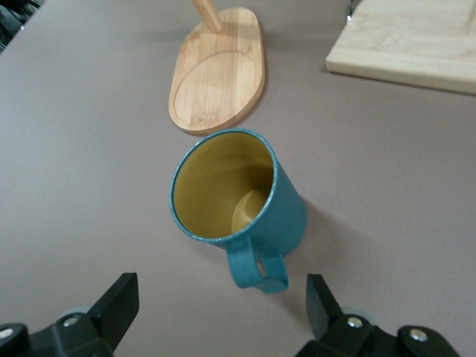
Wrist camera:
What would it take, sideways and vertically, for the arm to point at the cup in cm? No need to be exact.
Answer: 1 cm right / 4 cm up.
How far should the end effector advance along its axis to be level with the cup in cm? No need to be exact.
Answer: 11 cm.
